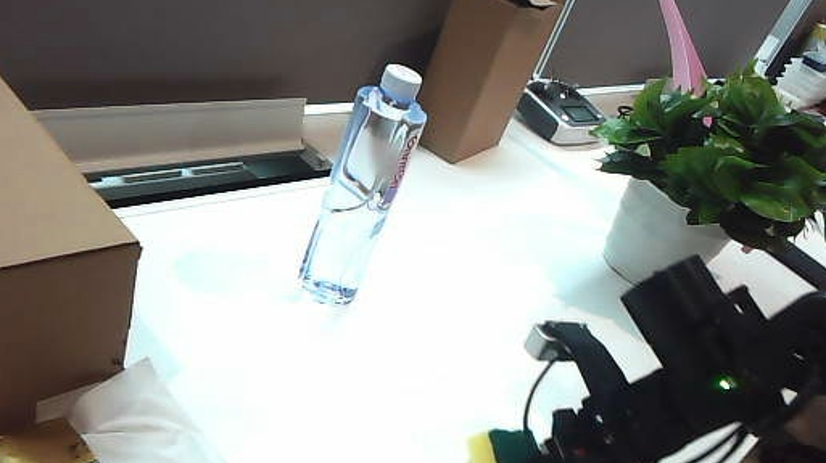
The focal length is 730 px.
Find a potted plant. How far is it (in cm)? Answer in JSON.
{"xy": [722, 161], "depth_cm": 79.5}
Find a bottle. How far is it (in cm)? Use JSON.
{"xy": [385, 126], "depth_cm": 60.0}
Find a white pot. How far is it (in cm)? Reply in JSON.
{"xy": [649, 238], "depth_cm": 91.0}
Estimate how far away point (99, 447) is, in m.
0.425
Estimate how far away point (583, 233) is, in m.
1.032
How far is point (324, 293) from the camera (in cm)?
70.4
